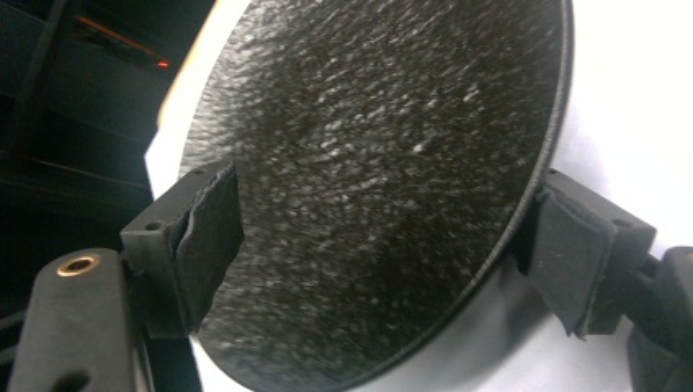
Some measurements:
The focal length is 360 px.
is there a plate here yes
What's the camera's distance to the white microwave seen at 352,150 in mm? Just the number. not in the image
